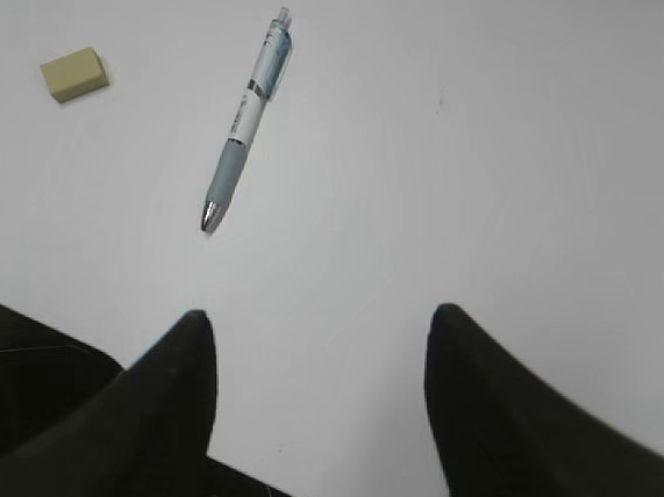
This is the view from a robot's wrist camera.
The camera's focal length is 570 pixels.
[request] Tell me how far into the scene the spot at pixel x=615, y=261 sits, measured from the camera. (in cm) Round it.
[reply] About 32 centimeters
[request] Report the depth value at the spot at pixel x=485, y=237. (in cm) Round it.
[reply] About 32 centimeters
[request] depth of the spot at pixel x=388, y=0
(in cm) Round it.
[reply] About 35 centimeters
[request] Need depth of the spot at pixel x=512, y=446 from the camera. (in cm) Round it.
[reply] About 8 centimeters
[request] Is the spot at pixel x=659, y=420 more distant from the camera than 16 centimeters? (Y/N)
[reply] Y
